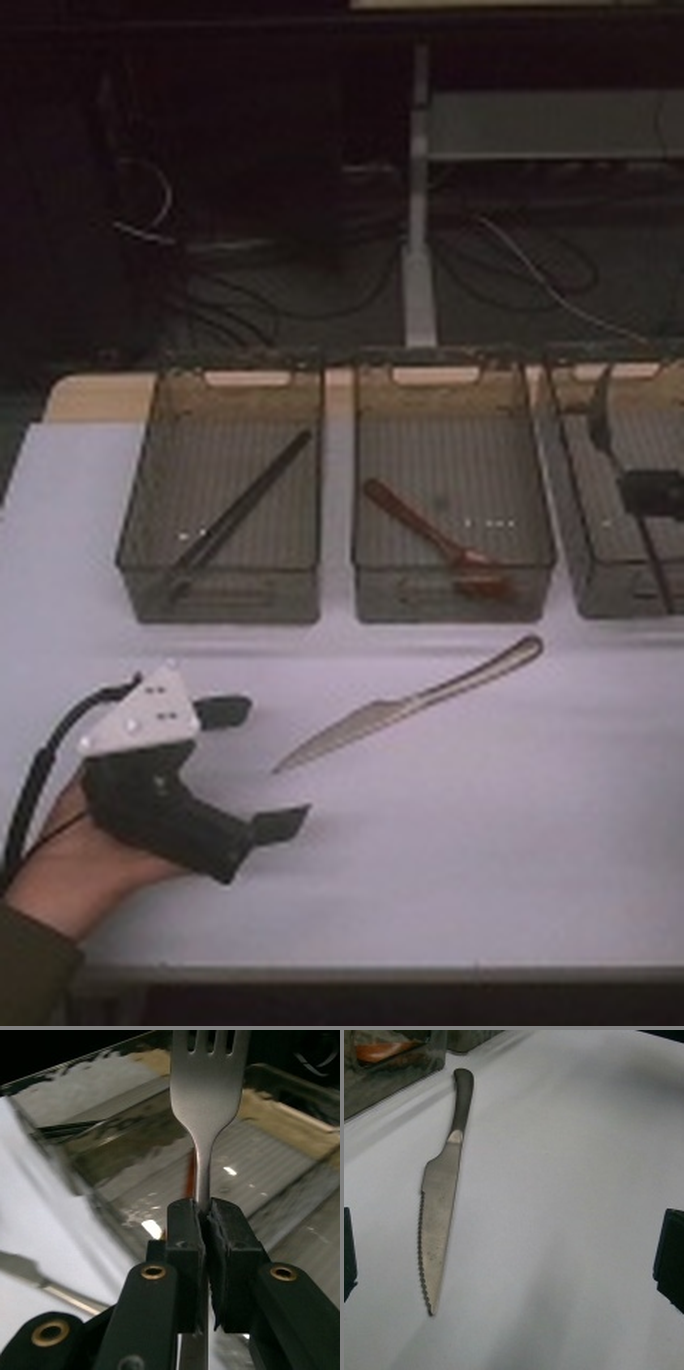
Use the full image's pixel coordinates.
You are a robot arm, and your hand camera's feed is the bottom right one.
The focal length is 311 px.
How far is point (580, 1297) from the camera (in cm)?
15.1
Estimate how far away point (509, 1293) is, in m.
0.147
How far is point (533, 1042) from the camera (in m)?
0.377
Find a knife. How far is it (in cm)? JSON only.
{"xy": [438, 1213], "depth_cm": 17.1}
